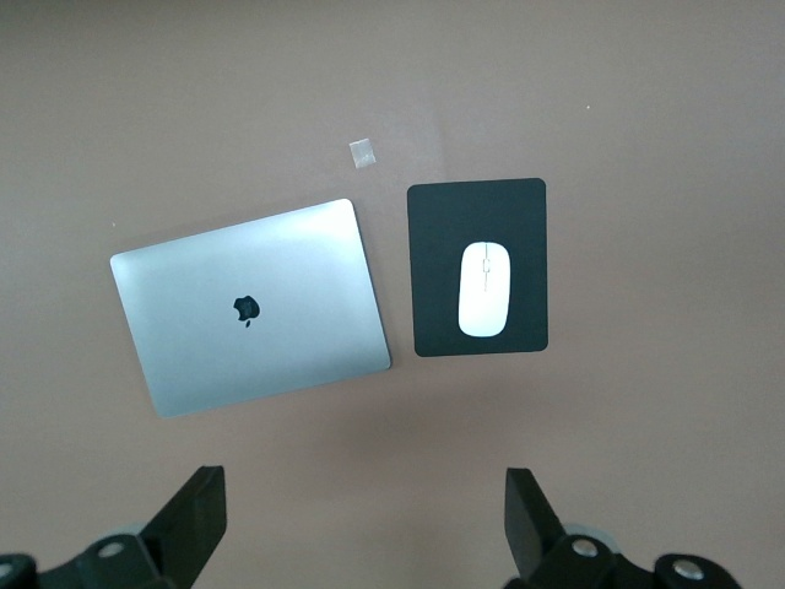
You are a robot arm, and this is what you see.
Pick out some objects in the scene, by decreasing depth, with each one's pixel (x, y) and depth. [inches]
silver laptop: [283, 302], 22.4 in
white computer mouse: [485, 279], 22.3 in
black mouse pad: [444, 219], 22.1 in
white tape piece: [362, 152], 21.8 in

